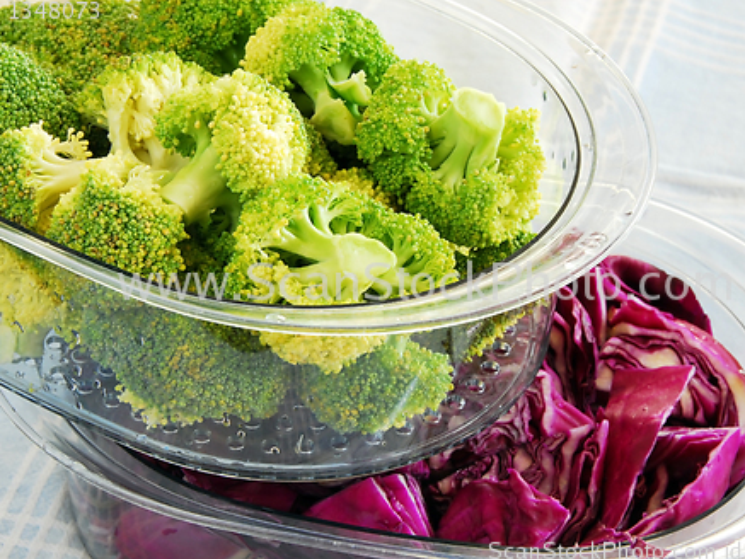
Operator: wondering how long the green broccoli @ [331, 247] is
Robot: It's 2.6 inches long.
